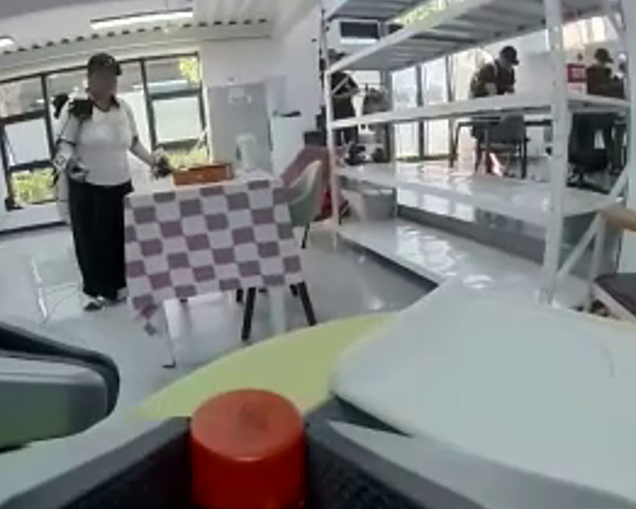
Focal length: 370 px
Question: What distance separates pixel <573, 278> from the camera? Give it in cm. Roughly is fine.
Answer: 170

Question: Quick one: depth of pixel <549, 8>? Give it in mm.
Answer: 1002

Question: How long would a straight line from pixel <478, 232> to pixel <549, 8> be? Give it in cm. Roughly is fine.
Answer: 155

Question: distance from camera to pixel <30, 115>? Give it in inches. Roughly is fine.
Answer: 164

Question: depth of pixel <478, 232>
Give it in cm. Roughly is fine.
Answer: 238

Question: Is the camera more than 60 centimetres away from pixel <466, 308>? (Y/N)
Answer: N.

